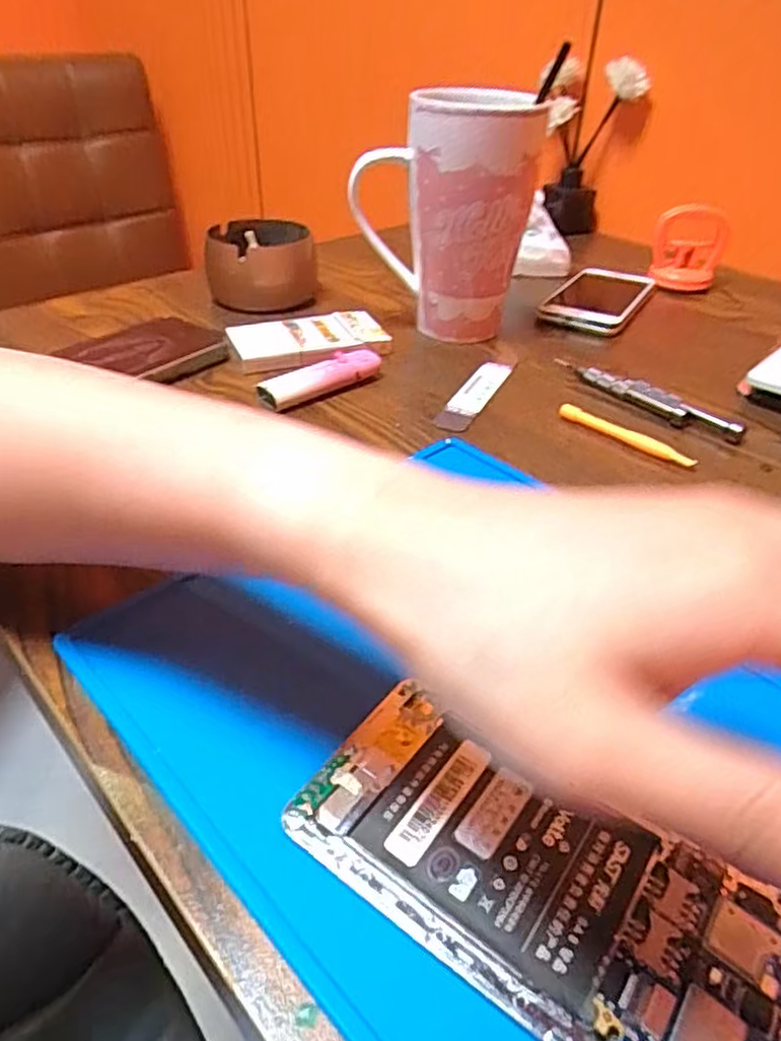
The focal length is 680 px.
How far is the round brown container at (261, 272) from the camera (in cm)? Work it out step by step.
Endpoints: (205, 266), (317, 266)
Physical span ≈ 9.1 cm
Span in the image = 317 - 205 = 112 px
Distance = focal length * physical span / span in the image = 680 * 9.1 / 112 = 55.2 cm
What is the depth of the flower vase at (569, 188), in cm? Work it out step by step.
Endpoints: (632, 57), (561, 235)
Physical span ≈ 20.0 cm
Span in the image = sqrt((632 - 561)^2 + (235 - 57)^2) = 192 px
Distance = focal length * physical span / span in the image = 680 * 20.0 / 192 = 70.8 cm
